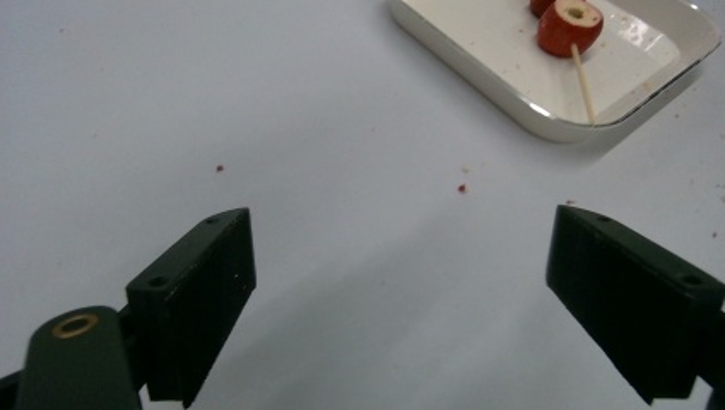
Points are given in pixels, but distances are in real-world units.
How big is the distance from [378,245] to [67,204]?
12.0cm

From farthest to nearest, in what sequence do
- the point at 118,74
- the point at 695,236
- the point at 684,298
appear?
the point at 118,74 → the point at 695,236 → the point at 684,298

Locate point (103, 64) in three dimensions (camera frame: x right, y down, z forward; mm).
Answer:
(-126, -69, 179)

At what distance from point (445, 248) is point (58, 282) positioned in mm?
137

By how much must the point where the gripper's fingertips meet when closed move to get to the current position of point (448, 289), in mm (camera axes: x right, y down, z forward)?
(22, 23, 22)

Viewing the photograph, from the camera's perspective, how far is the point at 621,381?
12.4 centimetres

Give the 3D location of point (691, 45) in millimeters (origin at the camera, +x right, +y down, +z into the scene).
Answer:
(190, -93, 213)

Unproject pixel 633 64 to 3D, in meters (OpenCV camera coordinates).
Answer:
(0.153, -0.080, 0.208)

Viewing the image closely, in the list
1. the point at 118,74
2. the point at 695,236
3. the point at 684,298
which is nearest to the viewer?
the point at 684,298

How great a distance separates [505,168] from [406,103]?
0.185 ft

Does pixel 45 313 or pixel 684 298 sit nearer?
pixel 684 298

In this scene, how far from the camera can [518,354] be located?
0.412 feet

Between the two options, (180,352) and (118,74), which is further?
(118,74)

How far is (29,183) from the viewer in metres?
0.144

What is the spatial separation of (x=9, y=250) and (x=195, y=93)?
9.4cm

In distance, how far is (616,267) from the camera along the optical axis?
0.074 meters

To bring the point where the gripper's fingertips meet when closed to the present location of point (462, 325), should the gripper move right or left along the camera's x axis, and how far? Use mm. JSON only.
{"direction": "right", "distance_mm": 25}

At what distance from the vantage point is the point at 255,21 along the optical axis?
0.205 meters

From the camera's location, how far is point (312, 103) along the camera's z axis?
177mm

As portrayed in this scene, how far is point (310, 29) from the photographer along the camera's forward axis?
0.673ft

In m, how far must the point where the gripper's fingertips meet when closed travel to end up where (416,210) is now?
0.040

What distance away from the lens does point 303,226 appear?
0.472 ft

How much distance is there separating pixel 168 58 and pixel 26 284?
11.8 centimetres

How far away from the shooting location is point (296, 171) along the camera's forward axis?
0.156m

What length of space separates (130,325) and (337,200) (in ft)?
0.312

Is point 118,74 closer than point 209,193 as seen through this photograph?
No

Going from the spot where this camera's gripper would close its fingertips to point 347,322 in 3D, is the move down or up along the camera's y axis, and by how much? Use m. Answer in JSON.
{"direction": "down", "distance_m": 0.032}
